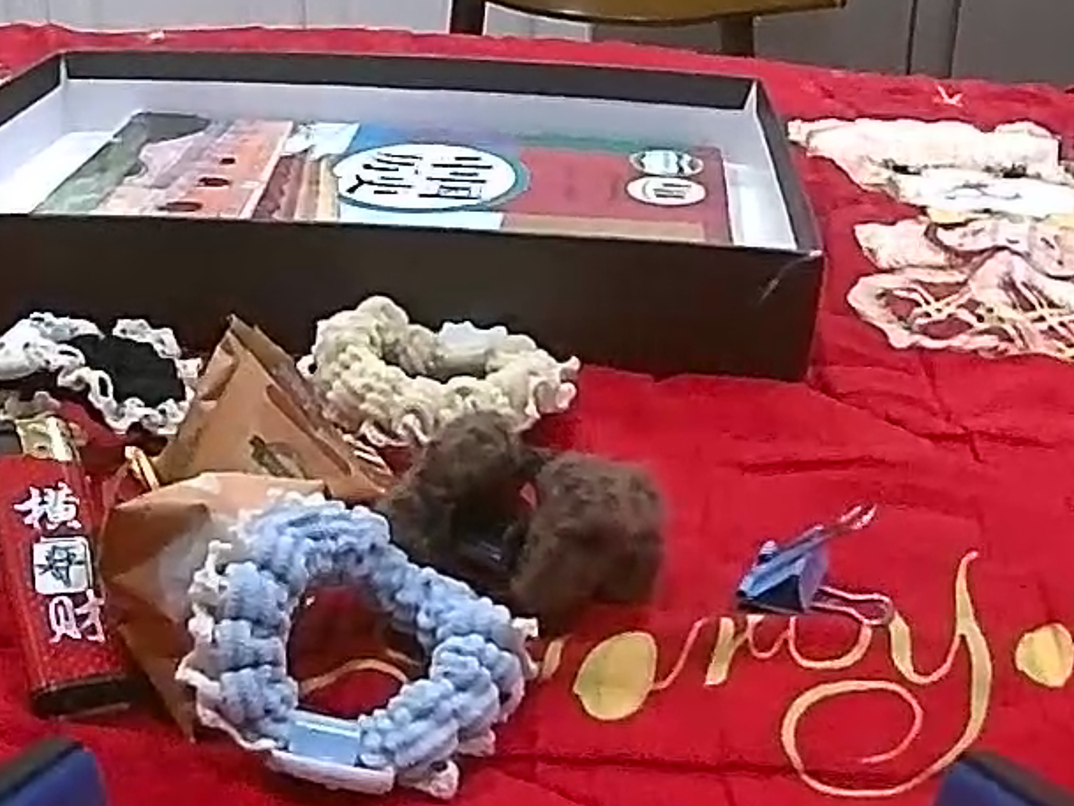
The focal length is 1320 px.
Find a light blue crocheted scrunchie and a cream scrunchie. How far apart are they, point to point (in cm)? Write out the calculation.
Light blue crocheted scrunchie: at (297, 545), depth: about 24.3 cm
Cream scrunchie: at (394, 378), depth: about 33.1 cm
Offset across the image: about 3.6 cm
Depth offset = 33.1 - 24.3 = 8.8 cm
Distance = sqrt(offset across the image^2 + depth offset^2) = sqrt(3.6^2 + 8.8^2) = 9.5 cm
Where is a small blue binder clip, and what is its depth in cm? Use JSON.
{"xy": [787, 577], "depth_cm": 27.9}
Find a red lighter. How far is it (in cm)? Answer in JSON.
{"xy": [41, 489], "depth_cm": 28.1}
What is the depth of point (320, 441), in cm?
30.2
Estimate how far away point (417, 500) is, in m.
0.270
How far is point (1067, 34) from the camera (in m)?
1.484
